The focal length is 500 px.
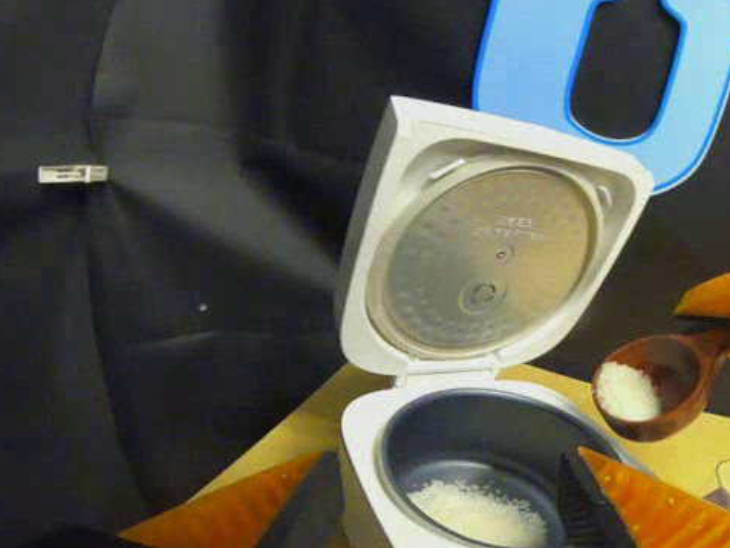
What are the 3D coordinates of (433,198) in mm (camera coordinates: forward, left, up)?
(316, -45, 57)

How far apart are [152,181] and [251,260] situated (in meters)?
0.206

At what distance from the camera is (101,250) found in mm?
634

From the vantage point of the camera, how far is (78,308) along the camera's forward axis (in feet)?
2.037

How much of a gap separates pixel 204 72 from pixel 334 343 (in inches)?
21.18

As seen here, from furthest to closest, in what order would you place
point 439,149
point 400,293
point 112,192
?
point 112,192 > point 400,293 > point 439,149

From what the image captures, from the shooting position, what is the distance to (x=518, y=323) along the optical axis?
427 millimetres

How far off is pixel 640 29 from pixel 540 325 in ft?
1.241

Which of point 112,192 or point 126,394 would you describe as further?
point 126,394

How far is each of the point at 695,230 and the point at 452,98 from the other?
35.0cm

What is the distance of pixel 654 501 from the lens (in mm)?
97

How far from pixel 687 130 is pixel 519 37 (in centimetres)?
22.7

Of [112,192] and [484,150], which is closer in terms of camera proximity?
[484,150]

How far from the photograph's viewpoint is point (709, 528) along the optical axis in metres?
0.077

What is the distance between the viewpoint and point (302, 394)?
851 millimetres

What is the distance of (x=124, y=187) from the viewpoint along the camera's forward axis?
62.5 centimetres

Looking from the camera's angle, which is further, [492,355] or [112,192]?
[112,192]

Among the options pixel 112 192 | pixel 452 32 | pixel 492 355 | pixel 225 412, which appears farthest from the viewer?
pixel 225 412

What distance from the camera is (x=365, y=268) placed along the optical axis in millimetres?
334

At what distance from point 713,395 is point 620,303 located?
0.916ft

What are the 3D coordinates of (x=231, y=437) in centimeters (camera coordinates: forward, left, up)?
(81.6, 24.7, -32.8)

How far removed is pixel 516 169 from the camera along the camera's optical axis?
0.321 m

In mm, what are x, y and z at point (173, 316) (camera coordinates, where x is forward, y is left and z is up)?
(733, 304, -77)
